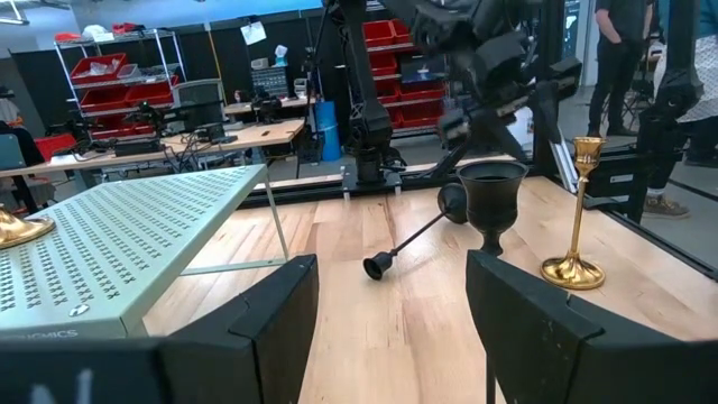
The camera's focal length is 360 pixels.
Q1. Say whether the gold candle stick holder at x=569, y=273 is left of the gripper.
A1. Nope

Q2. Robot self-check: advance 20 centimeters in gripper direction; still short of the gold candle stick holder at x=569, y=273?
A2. Yep

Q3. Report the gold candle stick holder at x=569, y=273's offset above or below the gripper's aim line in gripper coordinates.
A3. 15.8 centimeters down

